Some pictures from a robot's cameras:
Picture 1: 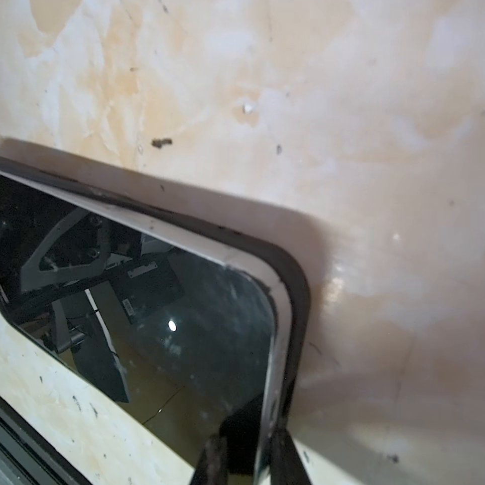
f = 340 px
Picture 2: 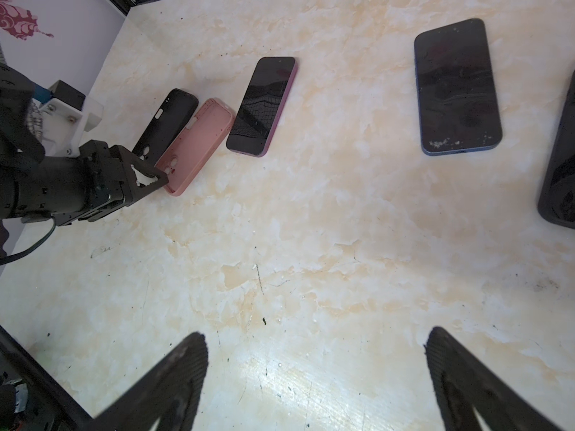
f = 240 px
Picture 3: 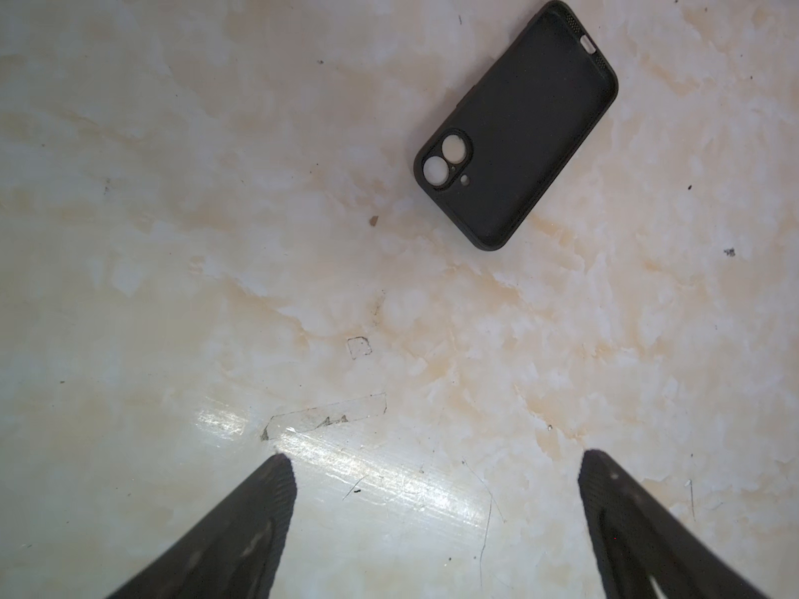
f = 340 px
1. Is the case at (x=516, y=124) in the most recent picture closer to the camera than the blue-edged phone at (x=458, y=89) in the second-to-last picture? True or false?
True.
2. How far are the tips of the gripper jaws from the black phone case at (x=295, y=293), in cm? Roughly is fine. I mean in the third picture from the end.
5 centimeters.
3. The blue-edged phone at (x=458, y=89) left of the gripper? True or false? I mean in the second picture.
False.
